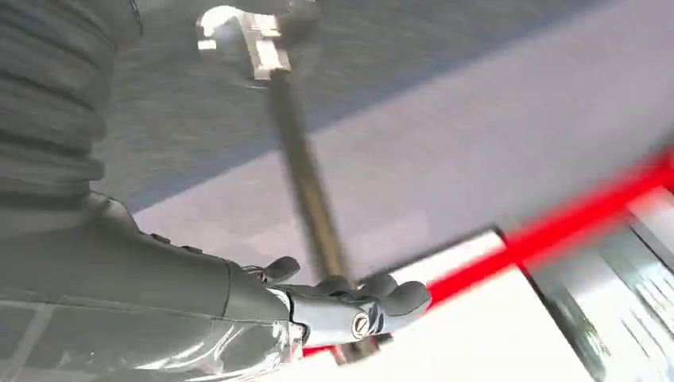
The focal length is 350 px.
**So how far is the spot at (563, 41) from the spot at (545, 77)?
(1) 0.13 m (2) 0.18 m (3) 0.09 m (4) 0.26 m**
2

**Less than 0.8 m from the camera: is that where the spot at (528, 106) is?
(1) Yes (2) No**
2

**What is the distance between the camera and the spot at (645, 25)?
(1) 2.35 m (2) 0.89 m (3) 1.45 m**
3

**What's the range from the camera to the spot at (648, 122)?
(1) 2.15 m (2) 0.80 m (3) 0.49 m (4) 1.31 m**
1

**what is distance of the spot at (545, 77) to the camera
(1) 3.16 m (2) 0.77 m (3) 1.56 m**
3

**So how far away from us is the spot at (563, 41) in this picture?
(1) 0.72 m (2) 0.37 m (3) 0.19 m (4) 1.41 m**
4

